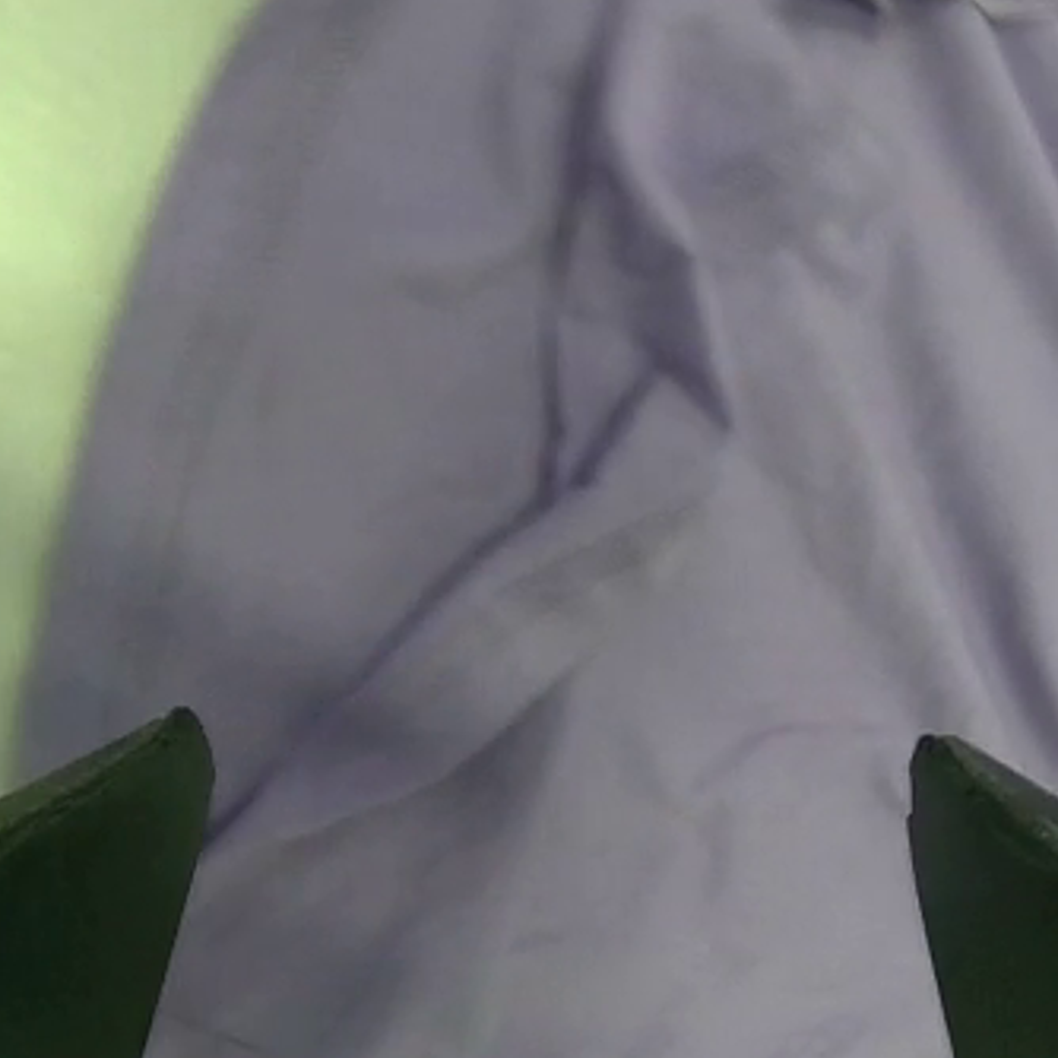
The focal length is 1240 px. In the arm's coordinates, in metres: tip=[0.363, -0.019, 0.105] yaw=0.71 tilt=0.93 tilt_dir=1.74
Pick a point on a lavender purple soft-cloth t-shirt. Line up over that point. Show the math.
Lavender purple soft-cloth t-shirt: pixel (723, 343)
Going straight down, the gripper lands at: (286, 652)
Offset right in the picture ~ 0.083 m
Offset up in the picture ~ 0.058 m
Picture right, in the arm's axes = (cos(yaw), sin(yaw)) = (cos(0.71), sin(0.71)) = (0.758, 0.652)
Picture up, in the arm's axes = (-sin(yaw), cos(yaw)) = (-0.652, 0.758)
Move = offset right * picture right + offset up * picture up = 0.083 * (0.758, 0.652) + 0.058 * (-0.652, 0.758) = (0.025, 0.098) m
Goal = tip + move = (0.363, -0.019) + (0.025, 0.098) = (0.388, 0.079) m
Distance to move = sqrt(0.025**2 + 0.098**2) = 0.101 m
Already lined up (within 0.02 m)? 0.101 >= 0.02, so no
